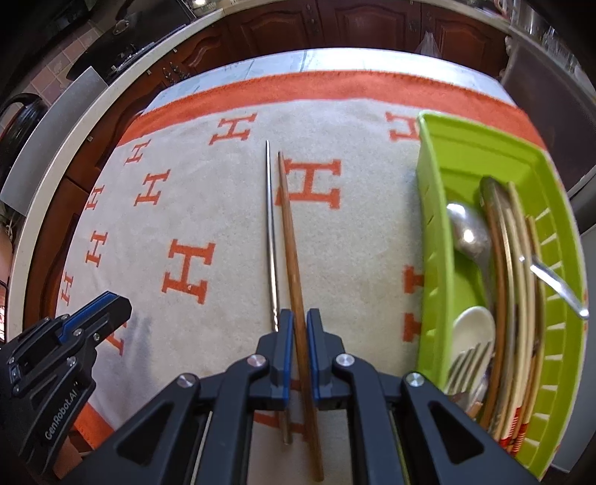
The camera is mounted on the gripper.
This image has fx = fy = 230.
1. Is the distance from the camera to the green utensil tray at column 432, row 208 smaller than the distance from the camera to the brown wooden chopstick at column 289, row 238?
Yes
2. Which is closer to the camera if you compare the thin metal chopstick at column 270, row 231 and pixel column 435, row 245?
Pixel column 435, row 245
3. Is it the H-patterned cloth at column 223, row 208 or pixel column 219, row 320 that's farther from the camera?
The H-patterned cloth at column 223, row 208
